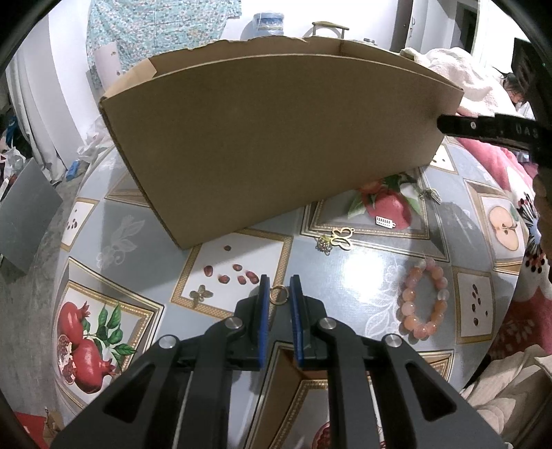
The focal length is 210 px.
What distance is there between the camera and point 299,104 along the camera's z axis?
8.7 centimetres

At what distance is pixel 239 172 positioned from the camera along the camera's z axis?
10.9 centimetres

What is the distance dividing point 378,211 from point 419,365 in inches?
5.44

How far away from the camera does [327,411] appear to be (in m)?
0.09

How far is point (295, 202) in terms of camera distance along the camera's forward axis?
0.15 metres

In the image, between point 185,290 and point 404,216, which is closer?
point 185,290

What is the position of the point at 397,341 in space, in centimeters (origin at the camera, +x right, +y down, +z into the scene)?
(4.5, 4.0, 6.2)

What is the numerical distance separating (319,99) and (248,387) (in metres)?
0.16

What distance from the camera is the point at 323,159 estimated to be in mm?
128

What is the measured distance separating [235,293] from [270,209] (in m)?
0.06

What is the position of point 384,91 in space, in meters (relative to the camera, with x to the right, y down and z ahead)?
(0.065, -0.086, 0.095)

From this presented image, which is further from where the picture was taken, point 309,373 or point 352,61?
point 309,373

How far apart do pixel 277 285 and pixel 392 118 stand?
0.463 ft

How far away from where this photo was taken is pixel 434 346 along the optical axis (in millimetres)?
101

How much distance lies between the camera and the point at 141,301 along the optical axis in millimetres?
121

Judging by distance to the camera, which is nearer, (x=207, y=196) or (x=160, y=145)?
(x=160, y=145)

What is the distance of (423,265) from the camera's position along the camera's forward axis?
132 millimetres

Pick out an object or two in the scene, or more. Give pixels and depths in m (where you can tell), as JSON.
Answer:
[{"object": "silver tag charm", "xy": [385, 221], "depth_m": 0.160}, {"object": "small gold ring", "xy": [278, 295]}, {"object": "pink bead bracelet", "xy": [425, 299]}, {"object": "fruit-pattern tablecloth", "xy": [114, 221], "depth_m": 0.159}, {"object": "gold butterfly charm", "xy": [342, 237], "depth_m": 0.151}, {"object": "cardboard box", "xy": [269, 138], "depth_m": 0.098}]
